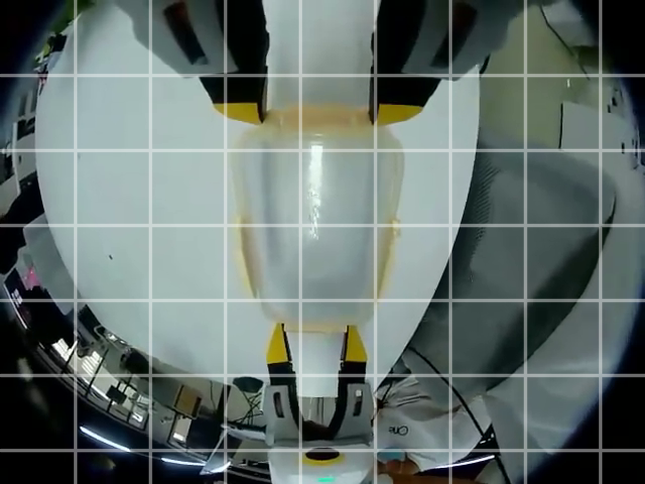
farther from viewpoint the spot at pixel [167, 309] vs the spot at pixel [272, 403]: the spot at pixel [167, 309]
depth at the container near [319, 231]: 20.8cm
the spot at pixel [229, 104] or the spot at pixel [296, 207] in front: the spot at pixel [229, 104]
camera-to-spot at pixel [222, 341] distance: 34.7cm
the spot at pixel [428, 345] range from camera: 31.2cm
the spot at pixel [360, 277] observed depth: 23.5cm
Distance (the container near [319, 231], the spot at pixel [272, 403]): 17.3cm
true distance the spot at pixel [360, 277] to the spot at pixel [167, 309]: 37.1cm
